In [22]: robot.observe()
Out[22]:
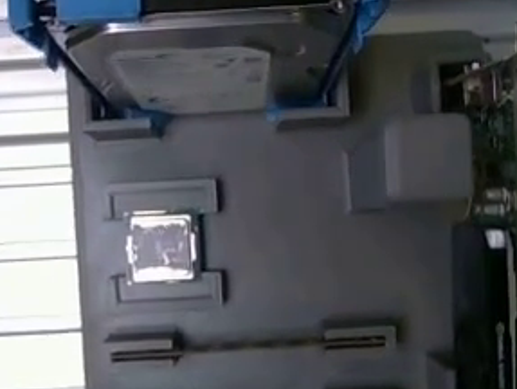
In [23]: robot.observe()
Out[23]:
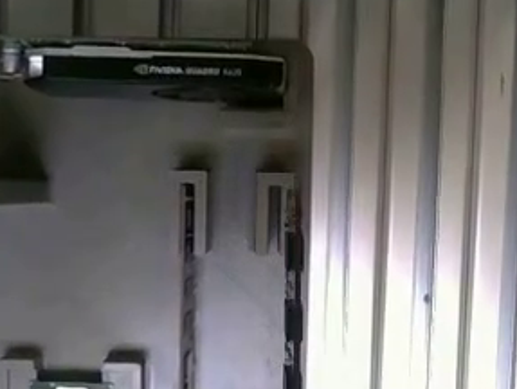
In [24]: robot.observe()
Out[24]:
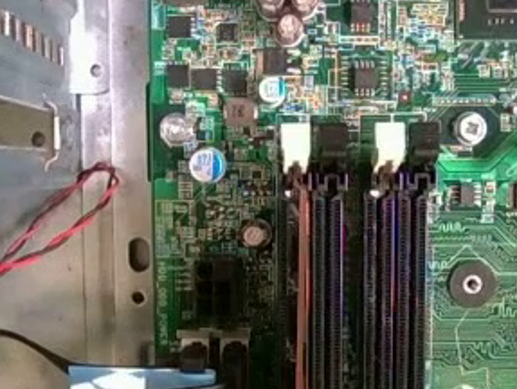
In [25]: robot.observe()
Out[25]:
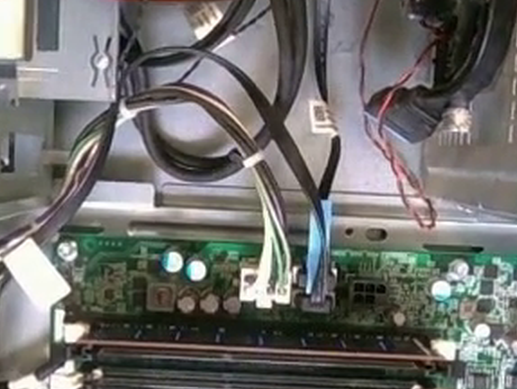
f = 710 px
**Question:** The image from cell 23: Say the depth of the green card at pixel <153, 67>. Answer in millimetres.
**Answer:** Close to 243 mm.

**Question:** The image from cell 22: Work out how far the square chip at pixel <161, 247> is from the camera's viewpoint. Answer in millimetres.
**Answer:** It's 356 mm away.

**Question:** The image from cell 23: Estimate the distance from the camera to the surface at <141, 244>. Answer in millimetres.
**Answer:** Around 316 mm.

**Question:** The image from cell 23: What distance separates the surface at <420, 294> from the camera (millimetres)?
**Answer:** The surface at <420, 294> sits about 324 mm away.

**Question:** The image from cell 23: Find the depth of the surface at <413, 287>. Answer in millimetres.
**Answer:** 323 mm or so.

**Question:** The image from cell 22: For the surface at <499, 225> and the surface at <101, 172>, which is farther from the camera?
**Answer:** Probably the surface at <101, 172>.

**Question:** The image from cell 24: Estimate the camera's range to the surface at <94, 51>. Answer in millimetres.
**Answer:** Looks like 187 mm.

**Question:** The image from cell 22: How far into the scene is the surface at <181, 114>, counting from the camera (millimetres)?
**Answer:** It's roughly 369 mm from the lens.

